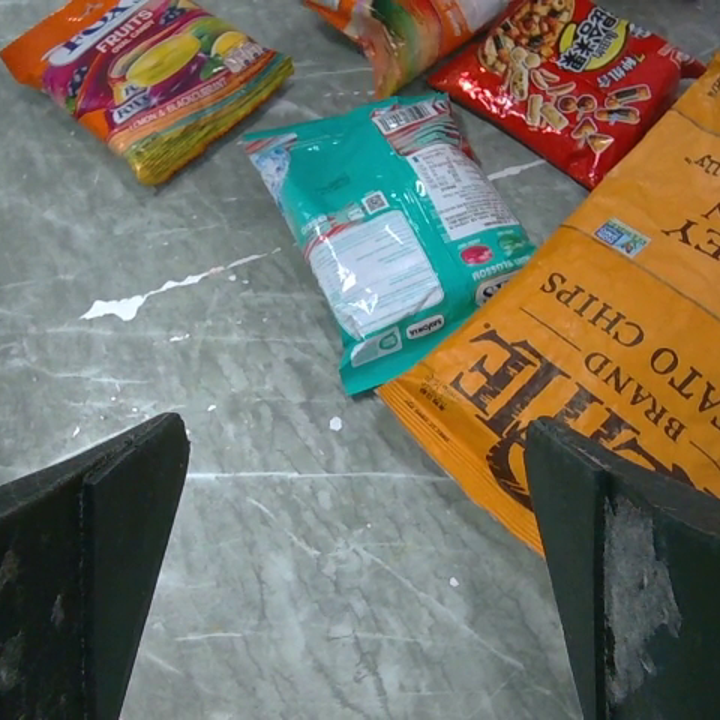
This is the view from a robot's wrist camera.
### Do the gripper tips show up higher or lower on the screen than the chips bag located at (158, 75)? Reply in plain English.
In the camera image, the gripper tips appear lower than the chips bag located at (158, 75).

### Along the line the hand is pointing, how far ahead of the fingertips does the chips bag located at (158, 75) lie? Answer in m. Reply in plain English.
To be level with the chips bag located at (158, 75), the gripper must still advance 0.299m.

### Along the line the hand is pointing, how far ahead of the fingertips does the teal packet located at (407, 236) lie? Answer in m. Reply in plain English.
To be level with the teal packet located at (407, 236), the gripper must still advance 0.170m.

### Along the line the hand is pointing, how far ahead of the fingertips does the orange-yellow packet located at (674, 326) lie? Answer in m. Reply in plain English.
To be level with the orange-yellow packet located at (674, 326), the gripper must still advance 0.106m.

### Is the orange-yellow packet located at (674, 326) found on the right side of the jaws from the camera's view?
Yes

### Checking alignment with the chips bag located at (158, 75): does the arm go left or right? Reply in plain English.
With the gripper as reference, the chips bag located at (158, 75) sits to the left.

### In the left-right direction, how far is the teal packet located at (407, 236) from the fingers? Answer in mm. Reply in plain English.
The off-center distance of the teal packet located at (407, 236) from the gripper centerline is 19mm right.

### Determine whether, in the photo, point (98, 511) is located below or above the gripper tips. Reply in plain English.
Point (98, 511) appears below the gripper tips in the photo.

